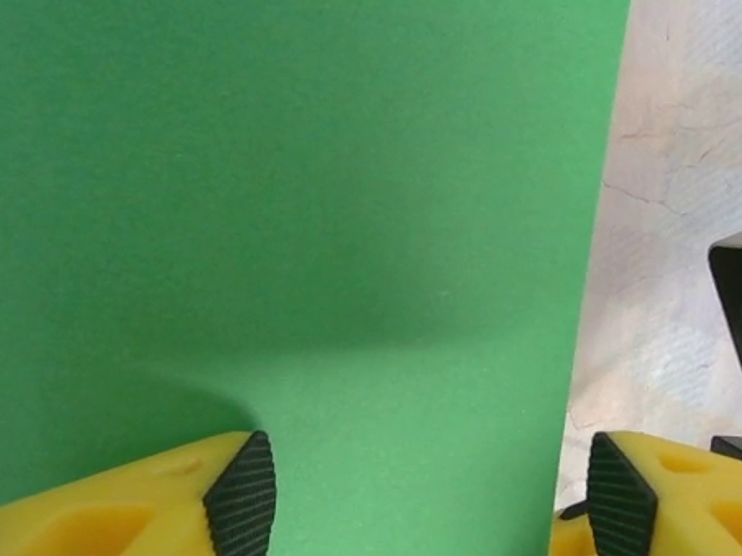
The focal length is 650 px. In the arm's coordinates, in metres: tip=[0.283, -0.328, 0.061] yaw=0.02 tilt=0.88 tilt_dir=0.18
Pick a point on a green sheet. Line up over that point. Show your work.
Green sheet: at (263, 87)
Going straight down, the gripper lands at: (332, 411)
Gap right in the picture ~ -0.004 m
Gap up in the picture ~ 0.053 m
Picture right, in the arm's axes = (cos(yaw), sin(yaw)) = (cos(0.02), sin(0.02)) = (1.000, 0.020)
Picture up, in the arm's axes = (-sin(yaw), cos(yaw)) = (-0.020, 1.000)
Move = gap right * picture right + gap up * picture up = -0.004 * (1.000, 0.020) + 0.053 * (-0.020, 1.000) = (-0.005, 0.053) m
New position = tip + move = (0.283, -0.328) + (-0.005, 0.053) = (0.278, -0.275) m
Length of the move = sqrt((-0.005)**2 + 0.053**2) = 0.053 m
Lined up before the move (within 0.02 m)? 0.053 >= 0.02, so no
